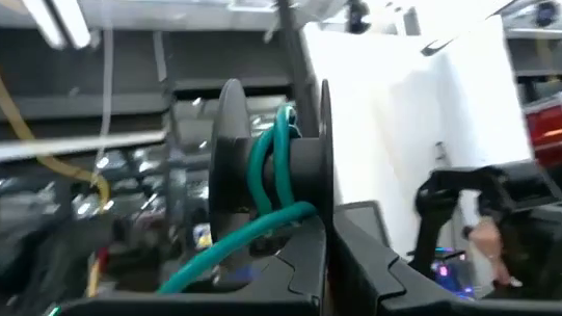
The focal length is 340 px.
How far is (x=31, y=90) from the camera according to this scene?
9.753 feet

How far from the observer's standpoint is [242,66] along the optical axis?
11.634 ft

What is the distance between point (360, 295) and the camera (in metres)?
0.067

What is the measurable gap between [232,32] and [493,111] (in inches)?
107.63

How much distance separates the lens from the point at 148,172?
127.86 inches

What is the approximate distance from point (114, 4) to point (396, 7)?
2.660 meters

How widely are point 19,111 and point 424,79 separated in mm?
3778

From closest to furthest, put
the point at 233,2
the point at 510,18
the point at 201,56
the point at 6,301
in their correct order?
the point at 6,301 → the point at 233,2 → the point at 201,56 → the point at 510,18

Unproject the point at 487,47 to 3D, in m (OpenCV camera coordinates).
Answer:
(2.054, -1.097, 3.306)

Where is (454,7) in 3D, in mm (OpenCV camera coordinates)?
(1616, -1395, 3123)

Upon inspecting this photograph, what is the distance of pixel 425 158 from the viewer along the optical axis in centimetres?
331.3

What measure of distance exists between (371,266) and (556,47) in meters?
6.016

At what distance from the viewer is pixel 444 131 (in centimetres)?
338.4

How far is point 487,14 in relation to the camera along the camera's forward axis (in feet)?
8.920

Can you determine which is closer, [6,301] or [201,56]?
[6,301]

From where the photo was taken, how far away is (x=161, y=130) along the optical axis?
330.9cm

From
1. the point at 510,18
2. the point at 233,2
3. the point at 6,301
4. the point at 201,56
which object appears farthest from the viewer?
the point at 510,18

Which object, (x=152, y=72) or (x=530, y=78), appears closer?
(x=152, y=72)

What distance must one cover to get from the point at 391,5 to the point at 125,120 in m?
2.866

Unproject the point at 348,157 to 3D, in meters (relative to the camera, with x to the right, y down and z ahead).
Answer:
(0.662, -0.002, 3.277)

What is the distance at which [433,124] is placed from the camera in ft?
11.090

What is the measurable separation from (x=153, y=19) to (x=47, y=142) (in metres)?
1.468
